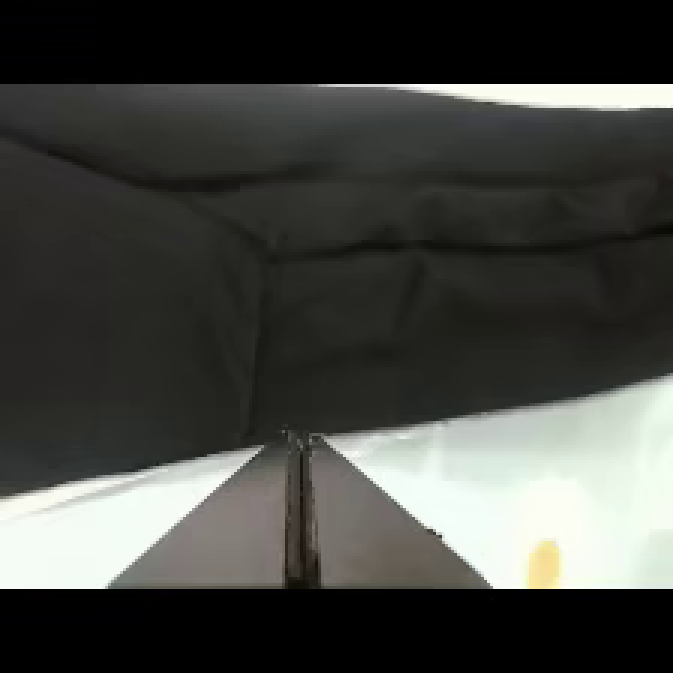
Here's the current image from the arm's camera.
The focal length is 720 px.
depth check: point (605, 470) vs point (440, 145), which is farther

Point (605, 470).

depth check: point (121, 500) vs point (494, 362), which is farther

Point (494, 362).

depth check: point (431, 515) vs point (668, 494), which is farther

Point (668, 494).

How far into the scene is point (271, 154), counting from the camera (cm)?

35.1 cm.

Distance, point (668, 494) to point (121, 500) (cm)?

39.7 cm.

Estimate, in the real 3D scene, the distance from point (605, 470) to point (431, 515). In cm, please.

15.2 cm.

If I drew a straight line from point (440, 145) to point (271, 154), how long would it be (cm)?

10.7 cm.

